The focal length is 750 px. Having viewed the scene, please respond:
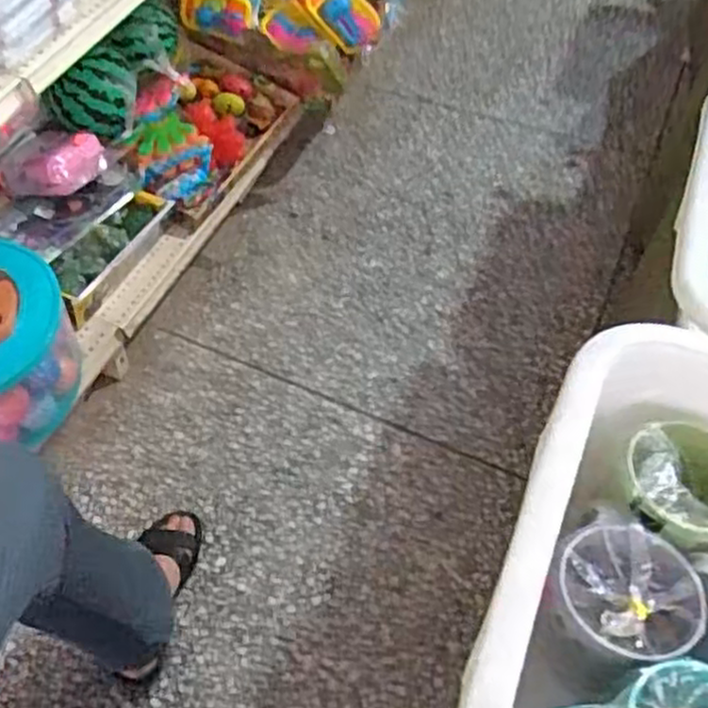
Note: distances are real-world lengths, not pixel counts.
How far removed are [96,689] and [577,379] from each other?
2.552 feet

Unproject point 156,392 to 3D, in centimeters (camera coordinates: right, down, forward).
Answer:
(-35.0, 6.7, 126.5)

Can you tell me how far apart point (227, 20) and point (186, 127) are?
0.325m

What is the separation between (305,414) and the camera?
1269mm

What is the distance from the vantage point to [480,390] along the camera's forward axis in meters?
1.324

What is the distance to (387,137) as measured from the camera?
1.760m

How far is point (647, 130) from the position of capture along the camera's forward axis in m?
1.889

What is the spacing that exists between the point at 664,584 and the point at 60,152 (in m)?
1.045

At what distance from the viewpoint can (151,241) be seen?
1.250m

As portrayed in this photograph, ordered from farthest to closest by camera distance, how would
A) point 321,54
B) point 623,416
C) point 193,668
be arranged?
1. point 321,54
2. point 193,668
3. point 623,416

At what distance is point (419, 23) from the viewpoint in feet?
7.270

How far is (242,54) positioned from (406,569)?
1026 mm

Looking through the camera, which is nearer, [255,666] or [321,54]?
[255,666]

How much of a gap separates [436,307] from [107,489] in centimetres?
68.4

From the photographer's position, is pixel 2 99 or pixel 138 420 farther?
pixel 138 420

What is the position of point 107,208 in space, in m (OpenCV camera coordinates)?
(-0.425, -0.247, 1.209)

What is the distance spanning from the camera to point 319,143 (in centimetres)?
172.4

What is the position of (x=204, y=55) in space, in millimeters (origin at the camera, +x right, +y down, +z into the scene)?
(-313, -613, 1476)

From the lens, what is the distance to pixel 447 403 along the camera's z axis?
4.294 feet

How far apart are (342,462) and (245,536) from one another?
0.644 ft

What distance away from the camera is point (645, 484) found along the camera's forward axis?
22.27 inches

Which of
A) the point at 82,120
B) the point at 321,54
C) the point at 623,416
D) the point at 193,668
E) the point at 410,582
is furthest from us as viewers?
the point at 321,54

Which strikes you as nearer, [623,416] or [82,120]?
[623,416]
